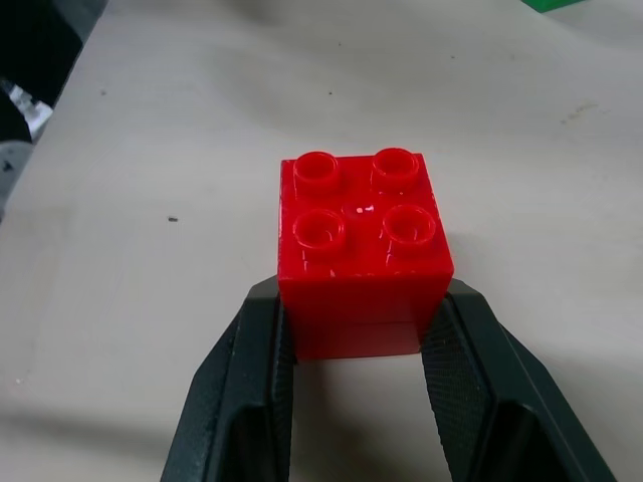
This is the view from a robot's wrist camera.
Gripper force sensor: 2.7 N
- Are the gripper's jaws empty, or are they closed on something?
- The jaws are closed on an object.
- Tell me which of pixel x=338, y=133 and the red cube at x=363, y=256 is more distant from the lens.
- I think pixel x=338, y=133.
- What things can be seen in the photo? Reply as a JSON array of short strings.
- ["red toy brick with four studs", "two dark gripper fingers", "part of a green object", "dark object at the upper left edge", "pale surface"]
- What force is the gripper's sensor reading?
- 2.7 N
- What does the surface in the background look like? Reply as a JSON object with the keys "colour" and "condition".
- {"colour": "off-white", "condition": "mostly bare, with a few small specks and marks"}
